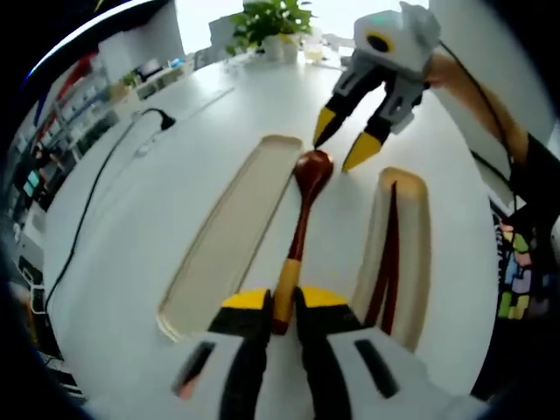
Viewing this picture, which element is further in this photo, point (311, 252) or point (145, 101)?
point (145, 101)

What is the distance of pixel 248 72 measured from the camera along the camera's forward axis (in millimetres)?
500

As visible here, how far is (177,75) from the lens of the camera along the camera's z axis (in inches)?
75.47

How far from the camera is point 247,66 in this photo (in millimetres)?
592

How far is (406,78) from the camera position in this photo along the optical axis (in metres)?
0.120

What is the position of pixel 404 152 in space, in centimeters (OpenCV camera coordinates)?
(16.1, -7.3, 20.2)

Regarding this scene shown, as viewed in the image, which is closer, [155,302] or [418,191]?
[155,302]

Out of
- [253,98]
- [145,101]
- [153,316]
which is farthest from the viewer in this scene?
[145,101]

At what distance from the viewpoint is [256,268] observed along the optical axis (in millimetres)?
132

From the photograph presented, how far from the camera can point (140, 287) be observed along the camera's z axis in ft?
0.393

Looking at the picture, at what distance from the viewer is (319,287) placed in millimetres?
121

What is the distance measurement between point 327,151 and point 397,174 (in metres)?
0.085

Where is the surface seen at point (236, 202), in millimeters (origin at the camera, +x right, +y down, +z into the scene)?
(-46, -4, 169)

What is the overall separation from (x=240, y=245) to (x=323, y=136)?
14.2 centimetres

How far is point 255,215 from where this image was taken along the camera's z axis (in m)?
0.159

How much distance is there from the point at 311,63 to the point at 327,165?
0.639 metres

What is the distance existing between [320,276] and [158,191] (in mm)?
207

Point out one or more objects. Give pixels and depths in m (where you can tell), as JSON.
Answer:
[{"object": "potted plant", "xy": [276, 22]}, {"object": "dark wooden spoon", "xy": [302, 219], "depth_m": 0.151}]
